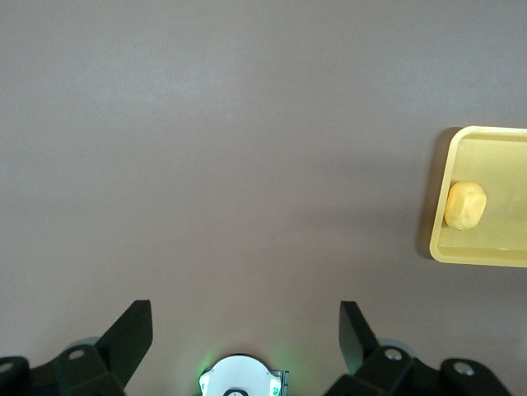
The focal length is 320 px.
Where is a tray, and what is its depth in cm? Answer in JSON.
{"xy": [486, 143], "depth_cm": 56.3}
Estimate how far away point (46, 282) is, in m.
0.672
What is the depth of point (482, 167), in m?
0.575
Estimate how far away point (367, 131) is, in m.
0.567
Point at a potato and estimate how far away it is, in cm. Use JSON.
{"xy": [465, 205], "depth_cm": 54.7}
